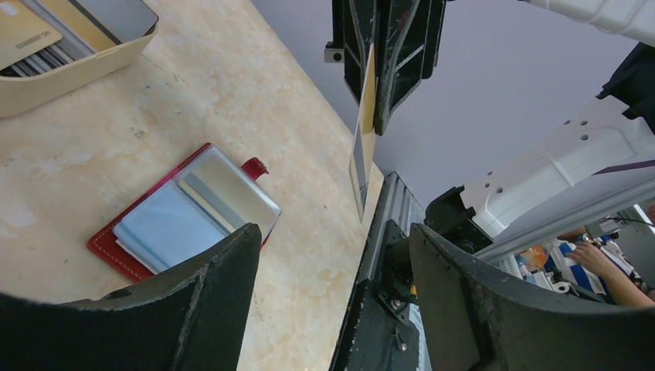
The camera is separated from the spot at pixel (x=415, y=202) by 790mm.
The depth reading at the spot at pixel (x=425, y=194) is 801mm.
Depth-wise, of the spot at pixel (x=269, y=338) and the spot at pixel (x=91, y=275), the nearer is the spot at pixel (x=91, y=275).
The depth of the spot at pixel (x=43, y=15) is 223mm.
